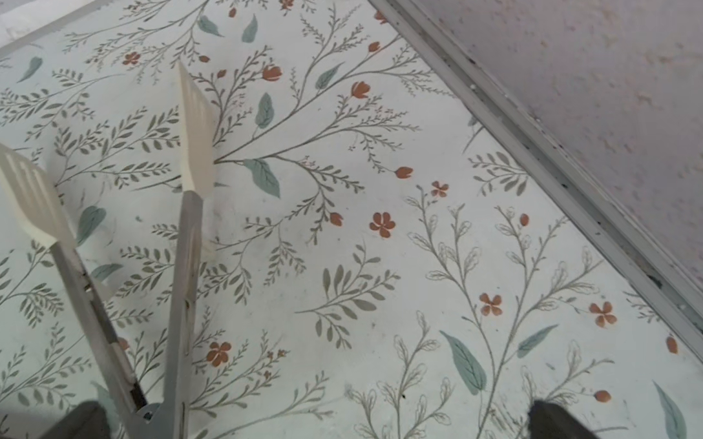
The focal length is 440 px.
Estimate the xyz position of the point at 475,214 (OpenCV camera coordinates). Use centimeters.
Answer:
(8.1, -0.4, 29.3)

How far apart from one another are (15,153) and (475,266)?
32.0 cm

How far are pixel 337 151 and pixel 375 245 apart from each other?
0.238 feet

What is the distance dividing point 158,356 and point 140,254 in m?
0.067

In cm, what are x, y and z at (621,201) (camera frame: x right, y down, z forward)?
(20.0, -1.5, 33.9)

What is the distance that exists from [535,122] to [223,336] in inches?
11.42

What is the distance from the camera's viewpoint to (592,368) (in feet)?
0.850

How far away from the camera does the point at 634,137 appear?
0.301 meters

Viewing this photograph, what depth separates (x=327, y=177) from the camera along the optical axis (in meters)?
0.309

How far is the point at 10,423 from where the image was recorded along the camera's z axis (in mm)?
258

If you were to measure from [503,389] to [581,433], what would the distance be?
0.181 meters

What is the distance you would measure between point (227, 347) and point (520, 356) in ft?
0.568

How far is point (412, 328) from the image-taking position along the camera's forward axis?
270mm

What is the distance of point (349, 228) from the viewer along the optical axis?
294 mm

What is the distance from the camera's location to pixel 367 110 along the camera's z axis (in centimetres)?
32.7

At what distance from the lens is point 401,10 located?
0.407 meters

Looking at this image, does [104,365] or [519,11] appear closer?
[104,365]

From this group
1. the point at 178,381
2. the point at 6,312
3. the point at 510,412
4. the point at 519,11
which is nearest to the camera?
the point at 178,381

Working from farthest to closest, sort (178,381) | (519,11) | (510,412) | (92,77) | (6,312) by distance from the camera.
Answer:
(92,77), (519,11), (6,312), (510,412), (178,381)

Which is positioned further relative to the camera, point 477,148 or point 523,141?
point 523,141

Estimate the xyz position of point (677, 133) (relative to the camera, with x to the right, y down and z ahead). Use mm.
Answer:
(195, -50, 273)

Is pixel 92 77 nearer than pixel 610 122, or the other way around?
pixel 610 122

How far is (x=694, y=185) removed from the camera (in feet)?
0.928
